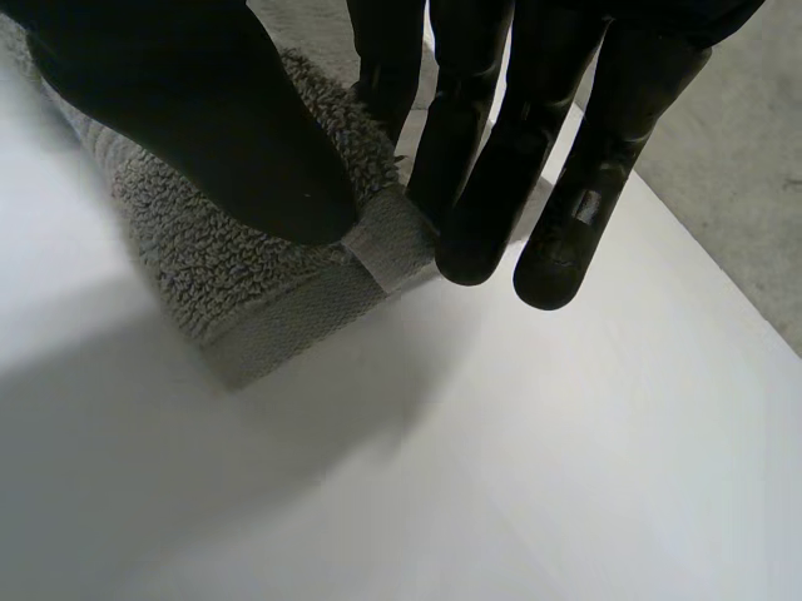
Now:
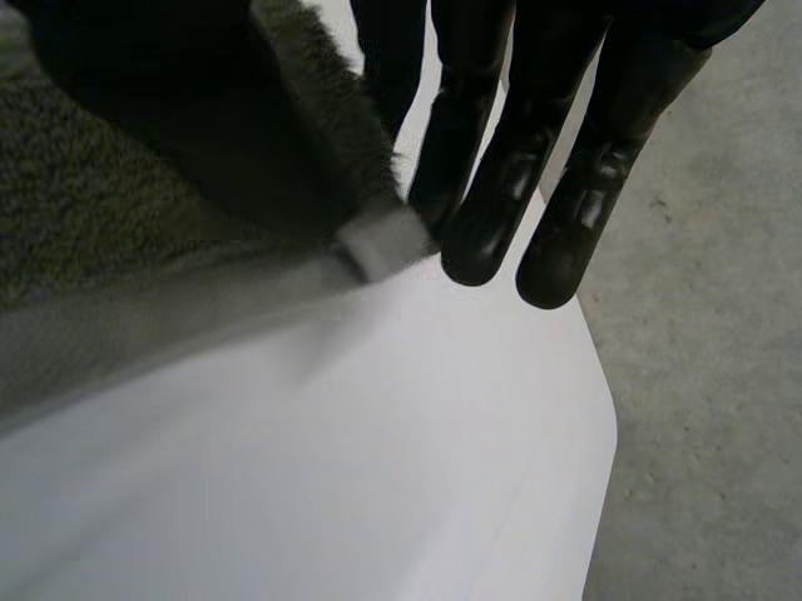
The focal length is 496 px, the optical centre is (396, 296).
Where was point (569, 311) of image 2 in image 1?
[739, 304]
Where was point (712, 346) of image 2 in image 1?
out of view
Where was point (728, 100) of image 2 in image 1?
out of view
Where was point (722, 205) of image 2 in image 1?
out of view
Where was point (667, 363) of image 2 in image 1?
out of view
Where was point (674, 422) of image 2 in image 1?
out of view
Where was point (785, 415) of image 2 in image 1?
out of view
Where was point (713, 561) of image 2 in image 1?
out of view
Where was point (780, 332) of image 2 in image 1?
out of view
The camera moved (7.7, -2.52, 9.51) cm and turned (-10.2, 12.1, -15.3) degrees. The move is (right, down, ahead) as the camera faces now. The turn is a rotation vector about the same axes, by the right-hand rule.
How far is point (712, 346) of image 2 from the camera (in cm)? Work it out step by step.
Same point in image 1: out of view, so can't triangulate
Depth ≈ 51.4 cm
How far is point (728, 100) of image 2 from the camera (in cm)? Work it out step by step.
Same point in image 1: out of view, so can't triangulate
Depth ≈ 44.0 cm
